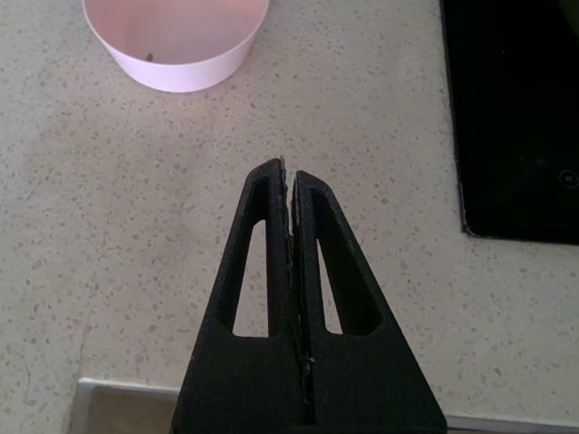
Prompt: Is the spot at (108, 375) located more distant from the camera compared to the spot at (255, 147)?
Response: nope

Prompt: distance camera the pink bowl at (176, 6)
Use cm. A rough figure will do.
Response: 35 centimeters

